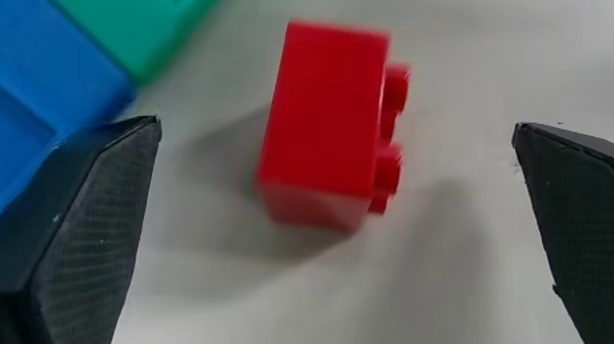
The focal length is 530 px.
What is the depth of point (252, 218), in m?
0.114
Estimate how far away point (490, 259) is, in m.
0.103
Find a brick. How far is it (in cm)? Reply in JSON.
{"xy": [327, 124], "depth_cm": 9.3}
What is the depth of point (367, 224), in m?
0.111
